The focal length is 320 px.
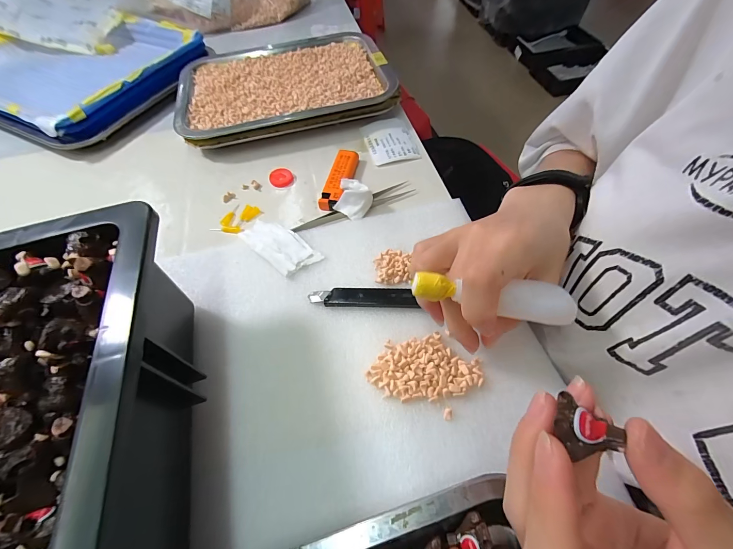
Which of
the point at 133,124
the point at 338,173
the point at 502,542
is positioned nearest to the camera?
the point at 502,542

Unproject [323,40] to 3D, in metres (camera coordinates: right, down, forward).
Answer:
(-0.061, -0.332, 0.454)

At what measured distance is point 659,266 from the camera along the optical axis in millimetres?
169

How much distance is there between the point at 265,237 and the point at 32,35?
1.840 ft

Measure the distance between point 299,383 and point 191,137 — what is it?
0.29m

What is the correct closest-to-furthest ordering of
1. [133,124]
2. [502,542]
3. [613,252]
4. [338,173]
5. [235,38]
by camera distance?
[502,542] → [613,252] → [338,173] → [133,124] → [235,38]

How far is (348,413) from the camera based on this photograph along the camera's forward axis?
0.22m

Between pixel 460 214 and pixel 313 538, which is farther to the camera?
pixel 460 214

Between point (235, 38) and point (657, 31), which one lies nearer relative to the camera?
point (657, 31)

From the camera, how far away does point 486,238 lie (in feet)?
0.63

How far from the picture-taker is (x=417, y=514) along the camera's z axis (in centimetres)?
16.9

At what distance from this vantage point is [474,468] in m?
0.19

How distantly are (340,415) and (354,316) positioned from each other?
2.87 inches

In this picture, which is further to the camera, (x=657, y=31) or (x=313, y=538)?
(x=657, y=31)

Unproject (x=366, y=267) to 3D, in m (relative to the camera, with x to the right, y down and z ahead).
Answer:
(0.000, -0.006, 0.277)

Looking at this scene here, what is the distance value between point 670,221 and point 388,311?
175mm

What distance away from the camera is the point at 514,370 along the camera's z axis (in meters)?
0.22

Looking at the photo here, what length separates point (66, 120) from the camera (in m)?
0.36

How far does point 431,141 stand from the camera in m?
0.66

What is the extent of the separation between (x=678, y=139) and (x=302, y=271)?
0.26m

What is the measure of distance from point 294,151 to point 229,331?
0.752ft

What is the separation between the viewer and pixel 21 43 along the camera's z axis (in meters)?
0.48

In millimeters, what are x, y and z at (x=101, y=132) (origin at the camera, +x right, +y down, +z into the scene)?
(-315, -169, 381)
